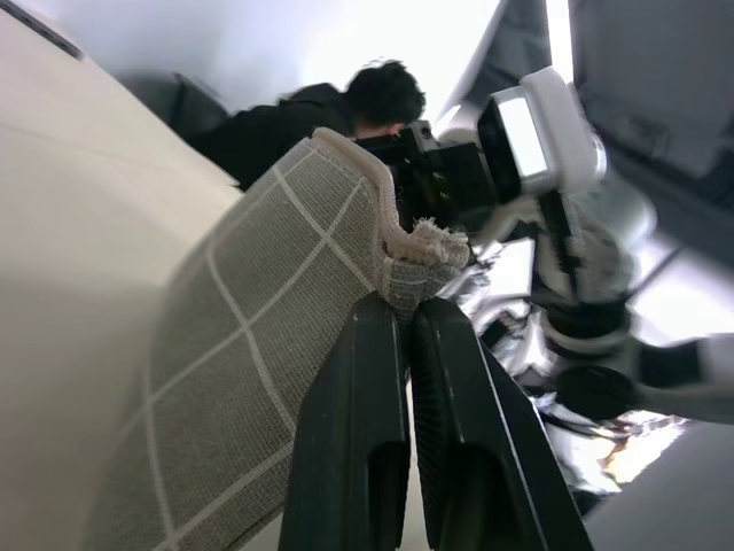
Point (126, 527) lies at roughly 118 mm from the camera.
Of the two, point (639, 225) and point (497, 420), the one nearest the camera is point (497, 420).
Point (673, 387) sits 342 mm from the camera.
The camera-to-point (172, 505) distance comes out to 110 mm.
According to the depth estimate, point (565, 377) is 351 mm from the camera.
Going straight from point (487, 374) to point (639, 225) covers 254 mm.
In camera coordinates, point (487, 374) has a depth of 68 mm.
